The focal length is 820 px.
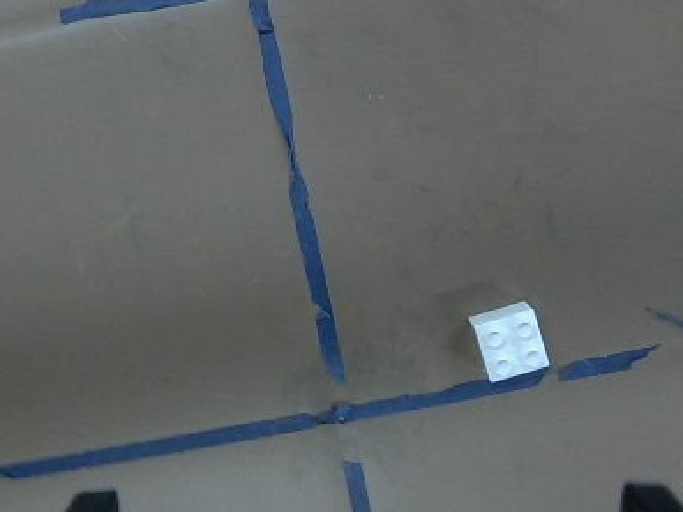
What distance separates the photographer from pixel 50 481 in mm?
460

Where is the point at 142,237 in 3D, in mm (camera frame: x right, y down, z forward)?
(-107, -10, 435)

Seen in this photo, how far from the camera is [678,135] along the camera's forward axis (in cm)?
43.0

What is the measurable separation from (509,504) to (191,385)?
0.615ft

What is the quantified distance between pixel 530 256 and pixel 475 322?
1.83 inches

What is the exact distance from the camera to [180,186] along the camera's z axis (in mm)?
430

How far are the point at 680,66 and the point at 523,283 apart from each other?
13.7cm

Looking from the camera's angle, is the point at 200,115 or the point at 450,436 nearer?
the point at 200,115

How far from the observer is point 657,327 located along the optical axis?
44.9 cm

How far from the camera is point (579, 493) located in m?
0.47

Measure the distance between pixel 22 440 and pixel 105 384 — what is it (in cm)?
5.8

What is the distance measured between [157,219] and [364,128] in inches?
4.72

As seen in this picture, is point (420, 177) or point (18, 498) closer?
point (420, 177)

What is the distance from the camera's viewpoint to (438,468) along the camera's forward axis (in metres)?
0.46

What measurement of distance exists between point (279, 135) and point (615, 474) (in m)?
0.26

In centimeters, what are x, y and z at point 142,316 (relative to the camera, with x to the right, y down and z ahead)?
(-10.8, 3.3, 44.3)

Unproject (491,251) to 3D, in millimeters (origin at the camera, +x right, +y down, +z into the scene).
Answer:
(79, -3, 440)

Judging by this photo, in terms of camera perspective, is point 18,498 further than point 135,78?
Yes

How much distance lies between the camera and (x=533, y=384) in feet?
1.49

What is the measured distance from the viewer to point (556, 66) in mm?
422

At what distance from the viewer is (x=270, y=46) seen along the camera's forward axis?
1.370 feet
